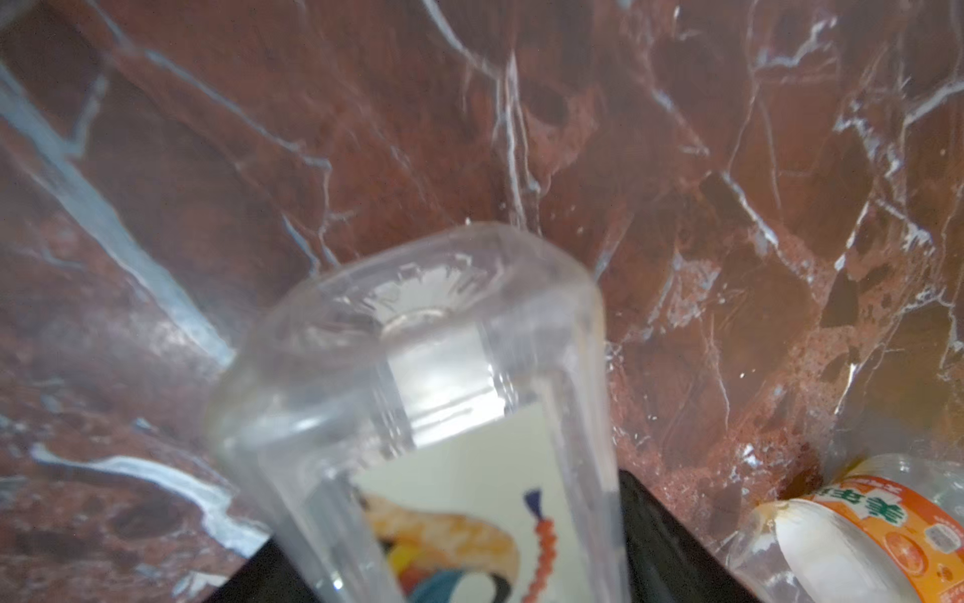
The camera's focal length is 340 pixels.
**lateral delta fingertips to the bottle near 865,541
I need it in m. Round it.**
0.17 meters right

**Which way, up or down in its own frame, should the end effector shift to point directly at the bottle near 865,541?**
down

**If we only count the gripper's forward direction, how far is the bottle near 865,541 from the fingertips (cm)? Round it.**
2 centimeters

